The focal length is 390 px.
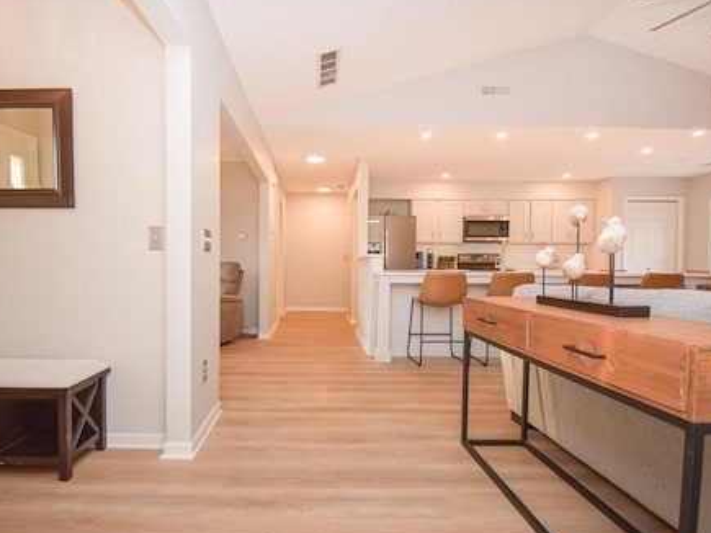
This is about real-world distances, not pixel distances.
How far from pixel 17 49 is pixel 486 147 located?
4555 millimetres

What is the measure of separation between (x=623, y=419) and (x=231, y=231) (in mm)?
5019

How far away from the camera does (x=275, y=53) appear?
9.42ft

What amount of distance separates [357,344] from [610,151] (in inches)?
154

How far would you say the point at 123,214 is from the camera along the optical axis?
2.02 meters

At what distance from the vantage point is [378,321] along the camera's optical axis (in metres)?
4.20

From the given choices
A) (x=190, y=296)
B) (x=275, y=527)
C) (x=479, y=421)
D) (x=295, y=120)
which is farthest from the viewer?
(x=295, y=120)

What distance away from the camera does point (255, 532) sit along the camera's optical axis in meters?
1.40

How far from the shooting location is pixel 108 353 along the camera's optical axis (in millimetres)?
2008

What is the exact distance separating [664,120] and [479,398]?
11.9ft

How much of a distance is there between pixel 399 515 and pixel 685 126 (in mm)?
5005

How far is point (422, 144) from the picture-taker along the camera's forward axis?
4850mm

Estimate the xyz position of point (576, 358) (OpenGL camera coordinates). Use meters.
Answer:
(0.69, -0.30, -1.33)

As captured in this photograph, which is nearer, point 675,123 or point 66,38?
point 66,38

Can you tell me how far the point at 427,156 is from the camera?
539cm

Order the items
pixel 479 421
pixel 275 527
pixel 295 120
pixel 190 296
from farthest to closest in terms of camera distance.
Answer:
1. pixel 295 120
2. pixel 479 421
3. pixel 190 296
4. pixel 275 527

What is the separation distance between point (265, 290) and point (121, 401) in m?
3.19

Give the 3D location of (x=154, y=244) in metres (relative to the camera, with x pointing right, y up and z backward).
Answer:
(-1.10, 0.12, -2.03)

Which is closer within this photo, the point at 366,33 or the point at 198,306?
the point at 198,306

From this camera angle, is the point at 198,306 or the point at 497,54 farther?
the point at 497,54

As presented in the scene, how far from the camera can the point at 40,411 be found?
1935mm

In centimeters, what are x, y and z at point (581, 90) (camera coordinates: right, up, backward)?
(224, 178, -435)

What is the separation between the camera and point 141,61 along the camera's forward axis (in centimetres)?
202
